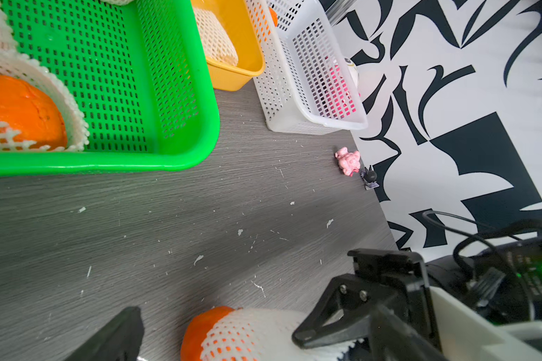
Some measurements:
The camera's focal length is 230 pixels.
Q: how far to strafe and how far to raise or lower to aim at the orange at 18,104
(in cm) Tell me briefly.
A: 16.5 cm to the left and 6.3 cm up, roughly.
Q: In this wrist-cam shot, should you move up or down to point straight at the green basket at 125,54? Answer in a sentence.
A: Head up to aim at the green basket.
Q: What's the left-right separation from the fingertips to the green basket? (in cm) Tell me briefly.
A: About 16.4 cm to the left, I think.
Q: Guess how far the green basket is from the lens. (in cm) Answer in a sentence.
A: Its depth is about 31.1 cm.
